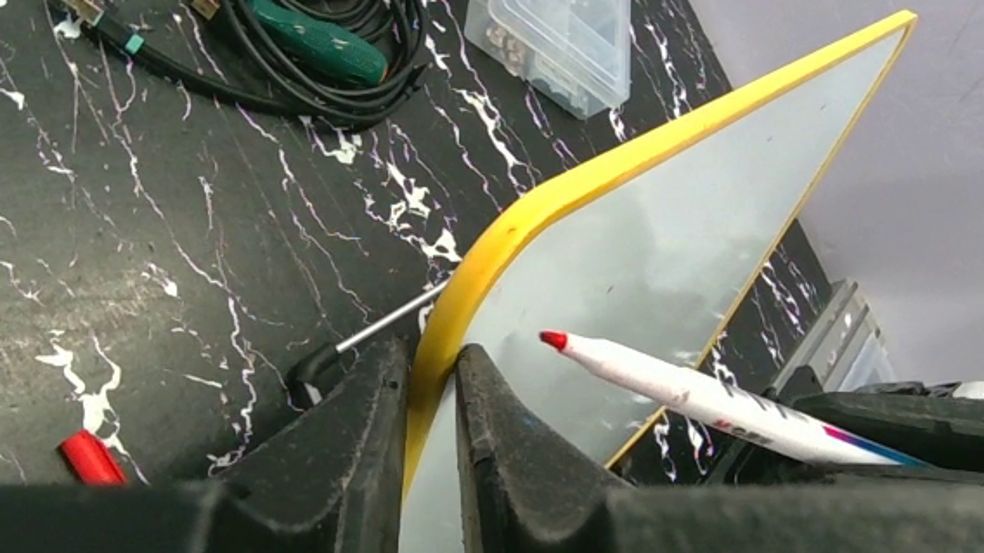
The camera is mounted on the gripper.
If the red cap located at (84, 448) gets towed away from the middle of the image, which side goes last, left or right?
Answer: Right
Would taping a card over the right half of the image leave the red cap located at (84, 448) mostly uncovered?
Answer: Yes
